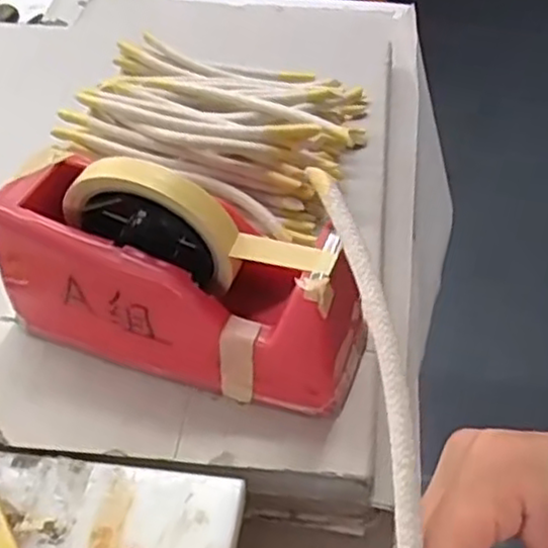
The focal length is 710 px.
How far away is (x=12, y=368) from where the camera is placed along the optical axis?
0.426 meters

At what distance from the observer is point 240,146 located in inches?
18.83

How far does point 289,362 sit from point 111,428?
4.17 inches

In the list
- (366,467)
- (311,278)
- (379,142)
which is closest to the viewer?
(311,278)

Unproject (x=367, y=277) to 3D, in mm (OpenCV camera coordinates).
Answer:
(37, 1, 278)

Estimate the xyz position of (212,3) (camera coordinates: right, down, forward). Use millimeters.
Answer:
(-66, -289, 749)

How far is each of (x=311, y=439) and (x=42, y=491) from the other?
0.139 meters

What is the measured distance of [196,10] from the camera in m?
0.746

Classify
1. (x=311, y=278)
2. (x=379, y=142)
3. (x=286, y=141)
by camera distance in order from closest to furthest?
(x=311, y=278) → (x=286, y=141) → (x=379, y=142)

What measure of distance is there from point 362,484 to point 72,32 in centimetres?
52.2

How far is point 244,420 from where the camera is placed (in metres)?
0.399

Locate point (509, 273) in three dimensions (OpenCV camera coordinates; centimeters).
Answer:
(71.6, -0.1, 213.2)

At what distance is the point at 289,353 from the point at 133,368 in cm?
10.3

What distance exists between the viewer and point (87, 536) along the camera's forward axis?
0.359m

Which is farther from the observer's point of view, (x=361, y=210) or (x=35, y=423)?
(x=361, y=210)

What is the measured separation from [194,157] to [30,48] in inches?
11.21

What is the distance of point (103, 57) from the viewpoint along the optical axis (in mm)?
640

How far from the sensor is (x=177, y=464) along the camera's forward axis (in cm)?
38.2

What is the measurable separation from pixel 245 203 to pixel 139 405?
15.3 centimetres

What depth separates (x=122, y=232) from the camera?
0.387 m

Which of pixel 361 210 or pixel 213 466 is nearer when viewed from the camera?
pixel 213 466

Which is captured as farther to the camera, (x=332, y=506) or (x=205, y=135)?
(x=205, y=135)

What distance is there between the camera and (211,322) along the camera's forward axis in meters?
0.374
